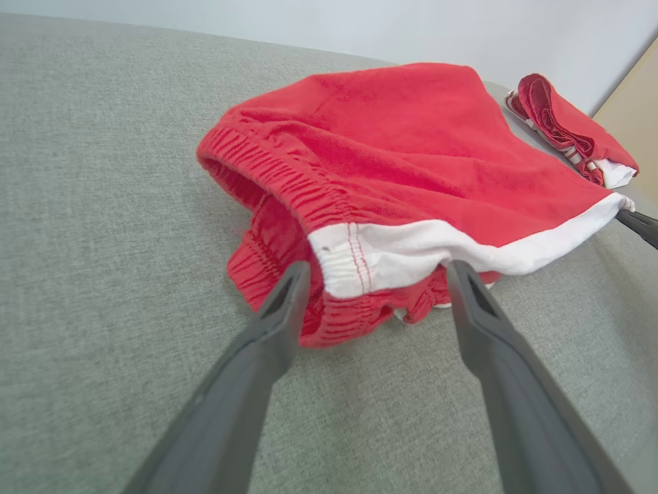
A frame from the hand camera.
Input: Tell me: pixel (641, 55) or pixel (58, 400), which is nearer the camera?
Output: Pixel (58, 400) is closer to the camera.
Input: Along the camera's depth axis, how much farther is pixel (35, 75) than pixel (173, 256)? Report lengths in centimetres. Round it.
Output: About 5cm.
Input: Tell me how far into the scene pixel (73, 285) sits, measured from the camera. Report lengths in centimetres. Round it.
Output: The camera is 13cm from pixel (73, 285).
Input: How far away does pixel (478, 404) sit from the point where this was shot? Report lengths in centimetres. Round it.
Output: Roughly 16cm.
Input: depth from camera for pixel (69, 417)
Report lengths in centimetres. Round it.
Output: Approximately 11cm.
